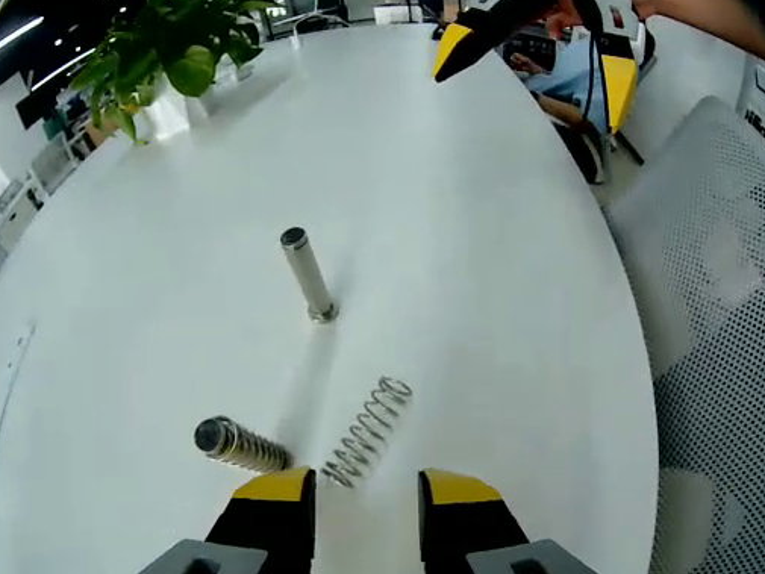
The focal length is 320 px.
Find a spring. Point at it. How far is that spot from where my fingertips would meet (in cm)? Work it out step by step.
Where the fingertips would meet: pixel (369, 485), depth ≈ 11.6 cm
Spring: pixel (365, 432), depth ≈ 14.0 cm
Forward = object depth − fingertip depth = 14.0 − 11.6 = 2.4 cm
Right of the fingertips ≈ -0.1 cm
Down from the fingertips ≈ -1.5 cm
Total distance = √(forward² + right² + down²) = √(2.4² + (-0.1)² + (-1.5)²) = 2.8 cm
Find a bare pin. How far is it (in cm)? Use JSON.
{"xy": [308, 274], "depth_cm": 14.1}
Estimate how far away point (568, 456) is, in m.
0.119
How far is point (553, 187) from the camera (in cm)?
21.0
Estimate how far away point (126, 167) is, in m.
0.393
